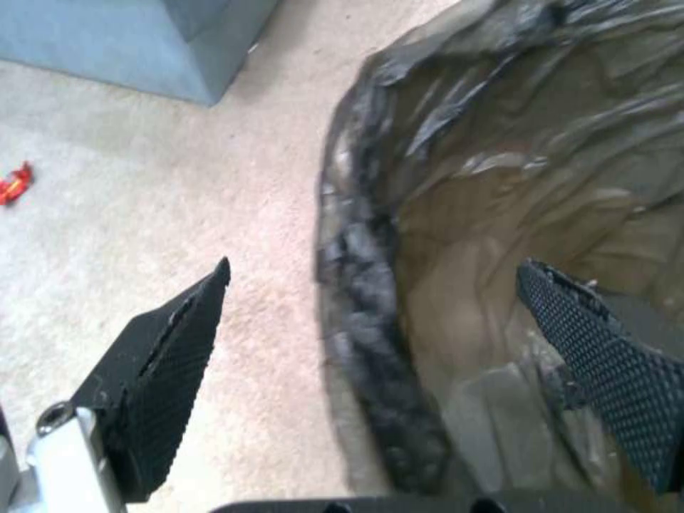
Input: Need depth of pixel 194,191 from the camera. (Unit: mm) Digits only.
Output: 543
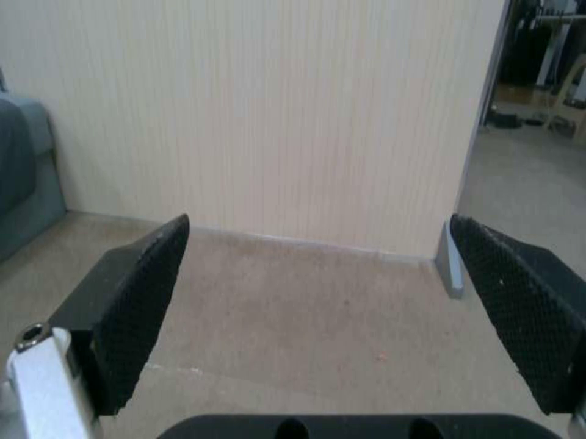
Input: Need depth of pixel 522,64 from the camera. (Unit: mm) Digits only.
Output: 3757
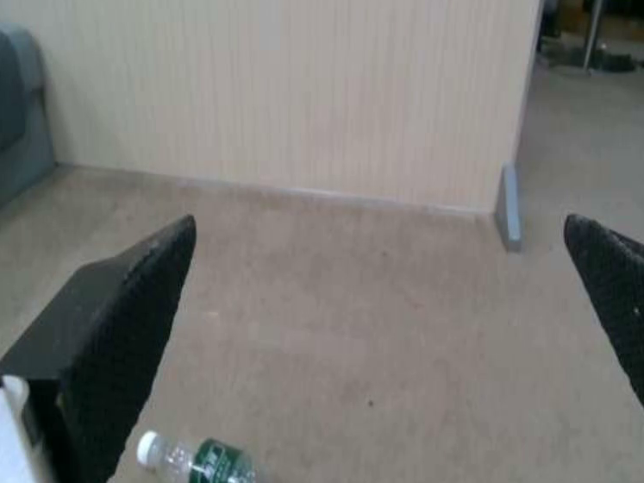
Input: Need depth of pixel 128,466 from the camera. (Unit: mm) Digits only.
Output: 580
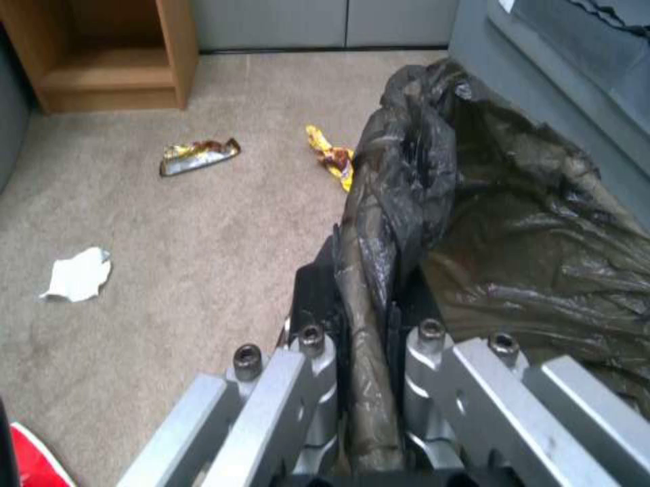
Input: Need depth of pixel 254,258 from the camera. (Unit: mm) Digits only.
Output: 697
